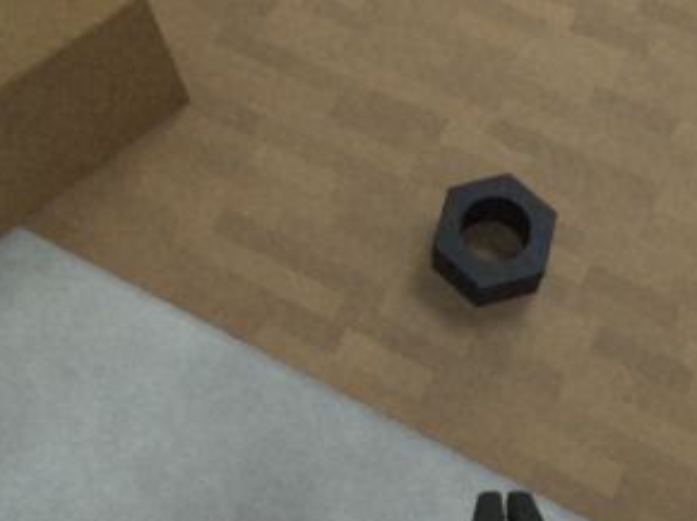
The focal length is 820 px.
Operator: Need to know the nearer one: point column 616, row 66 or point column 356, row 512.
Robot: point column 356, row 512
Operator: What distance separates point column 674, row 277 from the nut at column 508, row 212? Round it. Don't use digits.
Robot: five centimetres
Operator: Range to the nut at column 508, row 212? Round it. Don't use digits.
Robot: twenty-four centimetres
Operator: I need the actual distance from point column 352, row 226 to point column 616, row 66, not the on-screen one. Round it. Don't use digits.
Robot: eleven centimetres
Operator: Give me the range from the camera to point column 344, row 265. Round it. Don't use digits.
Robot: twenty-four centimetres
